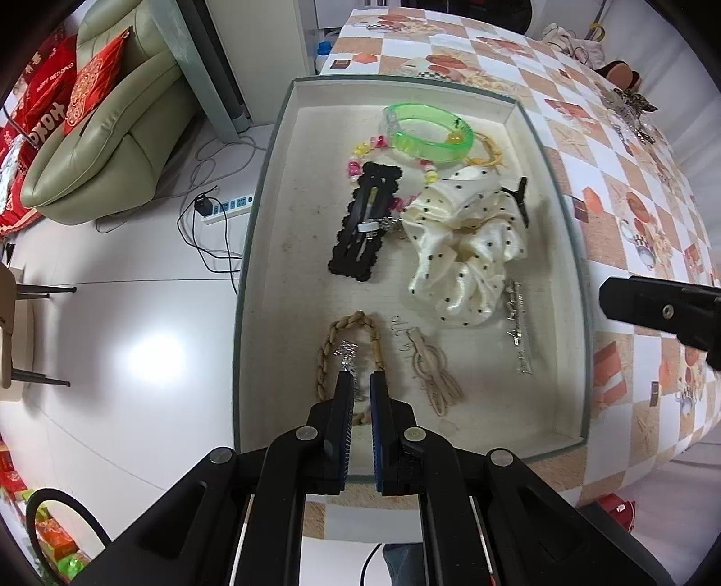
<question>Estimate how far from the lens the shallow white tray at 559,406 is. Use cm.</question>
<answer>15.4 centimetres</answer>
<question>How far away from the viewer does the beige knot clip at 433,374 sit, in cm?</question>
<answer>15.8 centimetres</answer>
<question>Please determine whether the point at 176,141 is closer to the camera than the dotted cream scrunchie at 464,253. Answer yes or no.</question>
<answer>no</answer>
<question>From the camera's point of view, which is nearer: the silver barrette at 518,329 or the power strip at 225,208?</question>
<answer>the silver barrette</answer>
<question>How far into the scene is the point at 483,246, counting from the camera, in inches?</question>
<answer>5.7 inches</answer>
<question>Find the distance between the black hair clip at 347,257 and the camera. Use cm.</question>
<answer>16.7 centimetres</answer>
